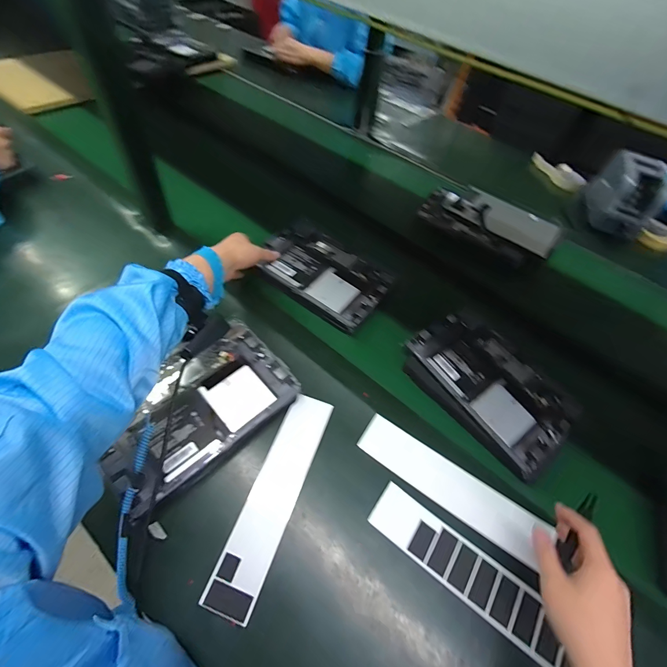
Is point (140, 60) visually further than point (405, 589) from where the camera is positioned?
Yes

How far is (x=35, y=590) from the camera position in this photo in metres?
0.20

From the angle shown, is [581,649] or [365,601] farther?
[365,601]

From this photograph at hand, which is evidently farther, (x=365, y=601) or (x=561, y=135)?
(x=561, y=135)

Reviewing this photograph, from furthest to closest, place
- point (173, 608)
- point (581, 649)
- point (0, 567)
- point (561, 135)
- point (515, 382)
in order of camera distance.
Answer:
point (561, 135)
point (515, 382)
point (173, 608)
point (581, 649)
point (0, 567)

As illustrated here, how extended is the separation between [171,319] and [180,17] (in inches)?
69.82

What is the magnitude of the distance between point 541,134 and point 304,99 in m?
1.78

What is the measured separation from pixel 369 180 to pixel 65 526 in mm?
1348

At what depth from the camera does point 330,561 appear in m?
0.40

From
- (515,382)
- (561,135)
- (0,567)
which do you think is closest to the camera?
(0,567)

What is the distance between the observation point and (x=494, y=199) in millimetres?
805

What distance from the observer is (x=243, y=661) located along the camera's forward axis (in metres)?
0.35

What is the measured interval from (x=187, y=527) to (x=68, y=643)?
22.7cm

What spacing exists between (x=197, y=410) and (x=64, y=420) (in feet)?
0.68

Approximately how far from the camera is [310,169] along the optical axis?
130.2 cm

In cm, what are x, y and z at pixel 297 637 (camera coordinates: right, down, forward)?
(-3.9, 33.1, 36.8)

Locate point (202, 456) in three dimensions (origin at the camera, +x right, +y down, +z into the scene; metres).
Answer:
(-0.167, 0.158, 0.432)

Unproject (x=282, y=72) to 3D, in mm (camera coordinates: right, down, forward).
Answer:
(-198, -1022, 1321)

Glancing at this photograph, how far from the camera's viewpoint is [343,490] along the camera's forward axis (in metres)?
0.45

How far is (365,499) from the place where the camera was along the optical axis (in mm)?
440

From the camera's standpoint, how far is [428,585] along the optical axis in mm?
399

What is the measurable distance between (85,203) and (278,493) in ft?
2.26

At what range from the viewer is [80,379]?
0.29 metres
